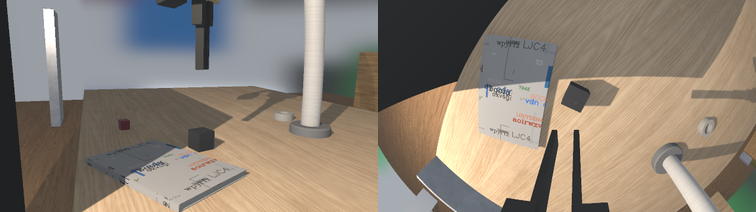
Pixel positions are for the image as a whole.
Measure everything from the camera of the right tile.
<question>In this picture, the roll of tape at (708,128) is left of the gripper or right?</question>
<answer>right</answer>
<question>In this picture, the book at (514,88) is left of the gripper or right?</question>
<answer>left</answer>
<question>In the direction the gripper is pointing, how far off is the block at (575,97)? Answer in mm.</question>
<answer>114</answer>
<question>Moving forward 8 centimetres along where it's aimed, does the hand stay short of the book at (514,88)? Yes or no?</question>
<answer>yes</answer>
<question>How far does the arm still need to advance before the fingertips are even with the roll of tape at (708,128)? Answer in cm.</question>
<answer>14.6</answer>
